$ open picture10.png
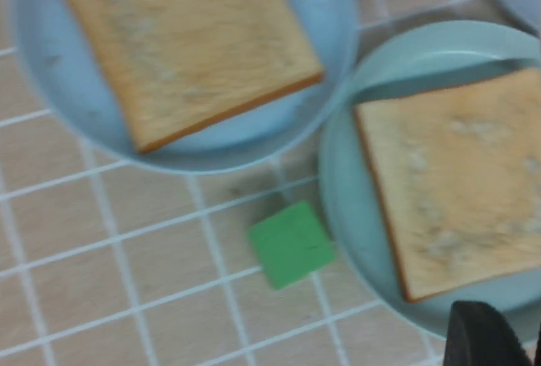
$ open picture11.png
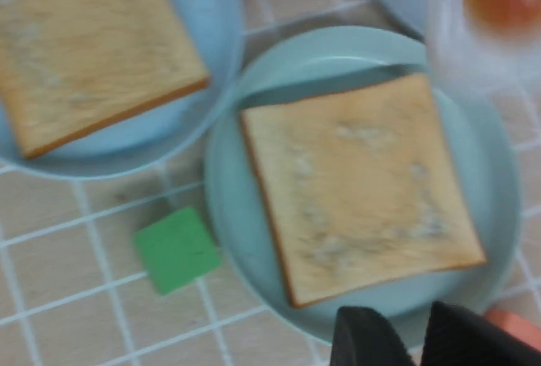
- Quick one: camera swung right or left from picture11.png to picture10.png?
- left
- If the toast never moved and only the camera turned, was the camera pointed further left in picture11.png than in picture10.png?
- no
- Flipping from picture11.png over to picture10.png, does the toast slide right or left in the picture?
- right
